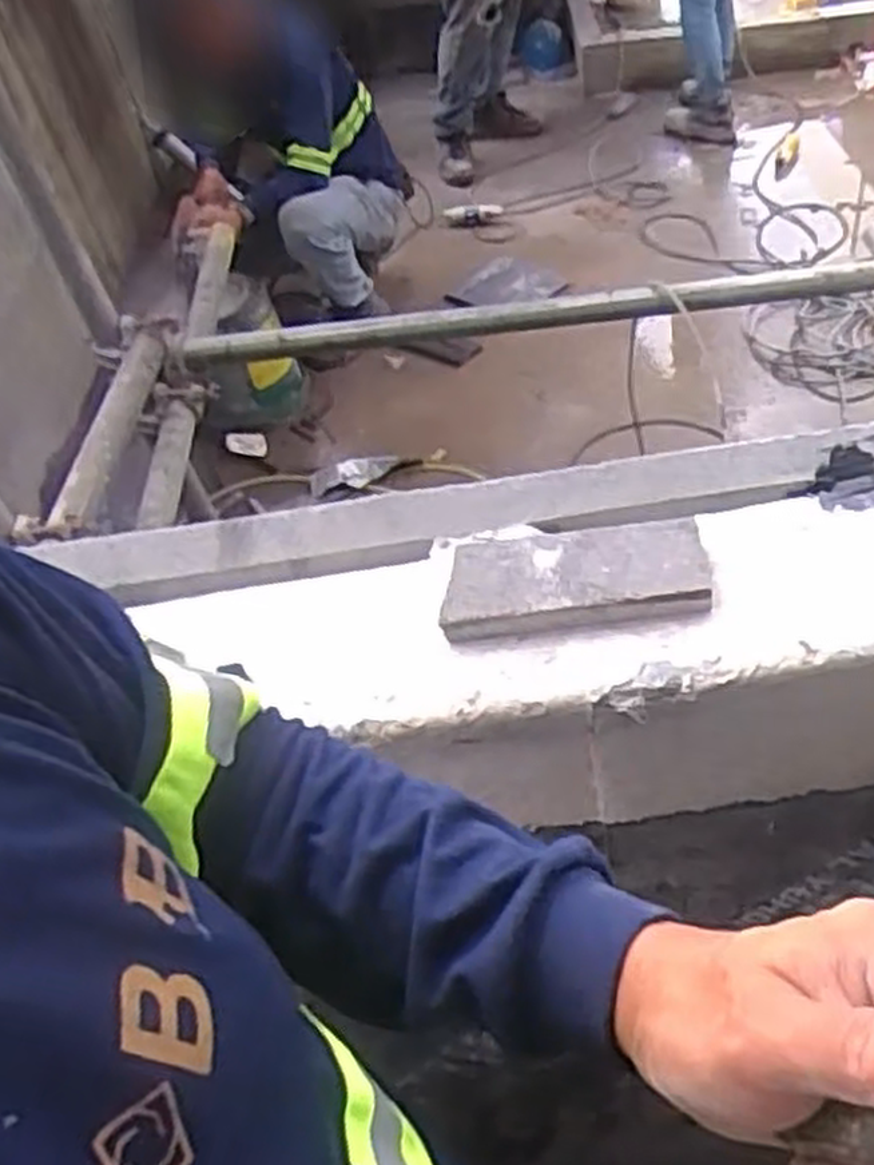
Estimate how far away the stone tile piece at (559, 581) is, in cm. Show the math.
Endpoints: (442, 601), (712, 572)
Real size ~ 15.5 cm
Apparent size = sqrt((712 - 442)**2 + (601 - 572)**2) = 272 px
Focal length ~ 1020 px
Depth = focal length * real size / apparent size = 1020 * 15.5 / 272 = 58.1 cm
